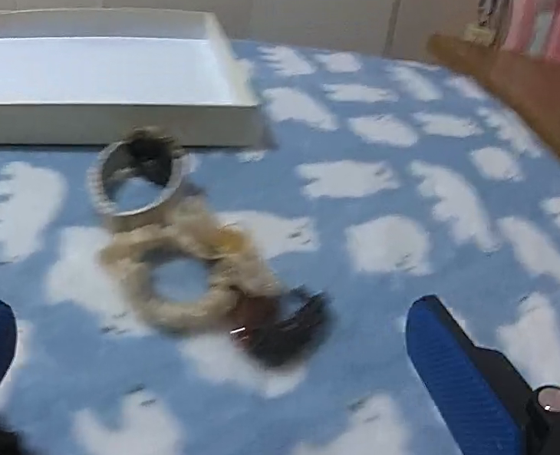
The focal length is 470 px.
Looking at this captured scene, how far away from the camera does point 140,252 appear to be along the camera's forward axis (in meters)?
0.220

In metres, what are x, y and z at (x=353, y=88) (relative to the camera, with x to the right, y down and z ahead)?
(0.076, -0.137, 0.457)

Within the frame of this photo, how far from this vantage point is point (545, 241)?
1.047 ft

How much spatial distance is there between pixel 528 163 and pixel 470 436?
1.302ft

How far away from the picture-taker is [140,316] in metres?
0.214

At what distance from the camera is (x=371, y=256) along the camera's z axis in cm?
27.6

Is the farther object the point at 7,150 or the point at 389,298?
the point at 7,150

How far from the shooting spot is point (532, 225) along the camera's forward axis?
332 mm

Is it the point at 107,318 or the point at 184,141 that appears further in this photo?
the point at 184,141

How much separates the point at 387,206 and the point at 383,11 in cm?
106.2

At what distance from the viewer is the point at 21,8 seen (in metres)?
1.003

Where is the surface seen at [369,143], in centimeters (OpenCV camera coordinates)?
(7.4, -6.7, 38.0)

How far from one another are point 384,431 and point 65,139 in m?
0.269

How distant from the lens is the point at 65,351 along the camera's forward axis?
0.619 ft

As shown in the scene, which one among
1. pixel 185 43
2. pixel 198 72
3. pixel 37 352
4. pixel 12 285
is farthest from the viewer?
pixel 185 43

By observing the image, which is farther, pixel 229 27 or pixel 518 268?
pixel 229 27

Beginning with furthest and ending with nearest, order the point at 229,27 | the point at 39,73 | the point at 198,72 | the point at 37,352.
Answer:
the point at 229,27, the point at 198,72, the point at 39,73, the point at 37,352

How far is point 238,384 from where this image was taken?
0.648 feet

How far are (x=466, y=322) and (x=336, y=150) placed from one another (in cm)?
17.3

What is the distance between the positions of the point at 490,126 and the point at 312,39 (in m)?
0.873

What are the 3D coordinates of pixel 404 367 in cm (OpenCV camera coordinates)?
(6.2, 6.9, 21.9)

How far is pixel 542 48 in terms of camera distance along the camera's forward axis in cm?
115.8

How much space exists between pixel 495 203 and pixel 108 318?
289mm
